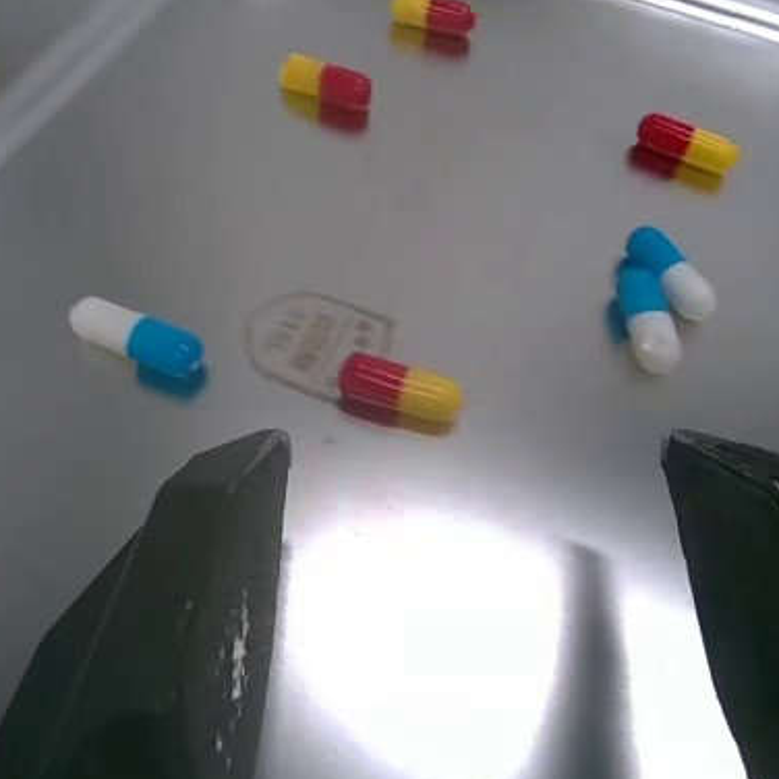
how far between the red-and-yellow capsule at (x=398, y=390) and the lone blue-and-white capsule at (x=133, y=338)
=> 44 millimetres
